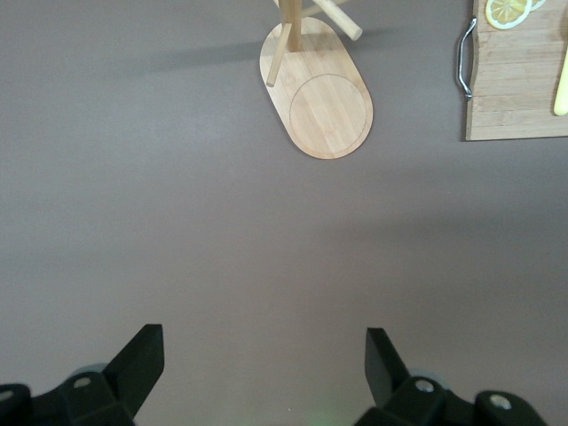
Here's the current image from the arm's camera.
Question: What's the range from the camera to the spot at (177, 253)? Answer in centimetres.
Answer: 59.8 cm

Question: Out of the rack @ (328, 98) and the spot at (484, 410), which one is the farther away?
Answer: the rack @ (328, 98)

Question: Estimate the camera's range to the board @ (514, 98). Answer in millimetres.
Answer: 515 mm

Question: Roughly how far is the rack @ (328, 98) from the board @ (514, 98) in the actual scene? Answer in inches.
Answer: 11.0 in

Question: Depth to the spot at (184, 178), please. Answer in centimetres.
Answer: 57.1 cm

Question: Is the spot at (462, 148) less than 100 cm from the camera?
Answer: yes

